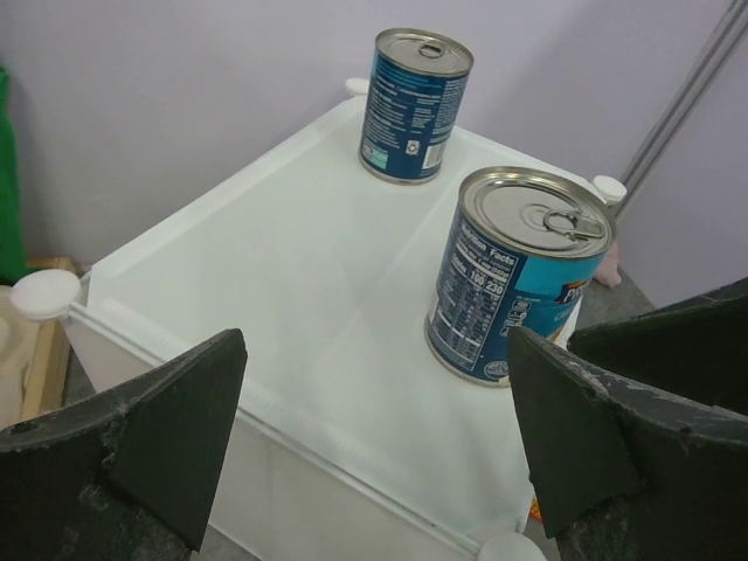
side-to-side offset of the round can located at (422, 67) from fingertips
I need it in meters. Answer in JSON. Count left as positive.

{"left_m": -0.038}

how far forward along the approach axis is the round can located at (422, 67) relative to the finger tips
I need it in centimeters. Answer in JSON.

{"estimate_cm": 28.3}

